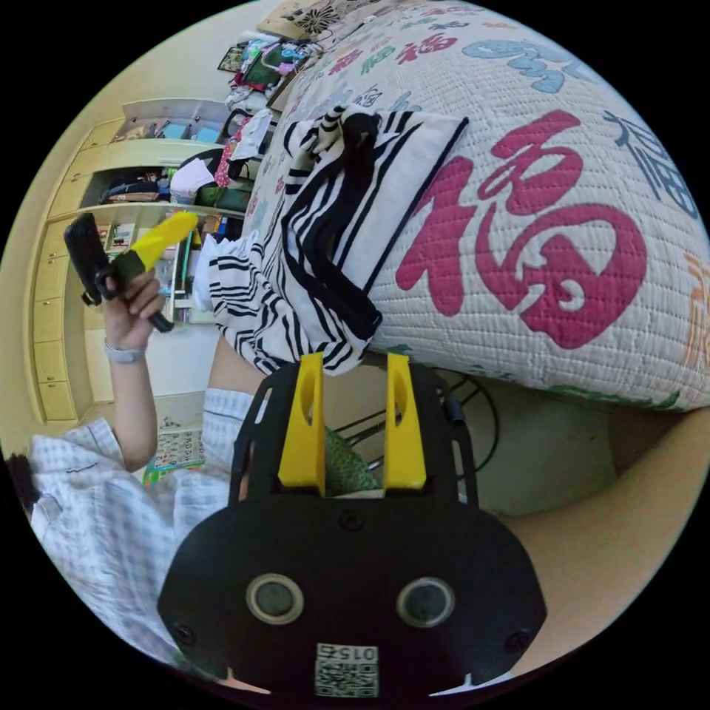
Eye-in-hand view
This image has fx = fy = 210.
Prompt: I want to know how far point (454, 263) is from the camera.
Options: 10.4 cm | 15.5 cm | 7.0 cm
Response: 10.4 cm

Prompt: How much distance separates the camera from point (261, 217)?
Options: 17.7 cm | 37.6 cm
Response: 37.6 cm

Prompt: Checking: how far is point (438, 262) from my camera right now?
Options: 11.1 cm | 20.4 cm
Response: 11.1 cm

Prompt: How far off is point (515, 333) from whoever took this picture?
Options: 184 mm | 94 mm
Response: 94 mm

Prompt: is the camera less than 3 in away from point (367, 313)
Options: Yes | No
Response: No

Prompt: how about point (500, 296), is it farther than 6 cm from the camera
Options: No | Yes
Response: Yes

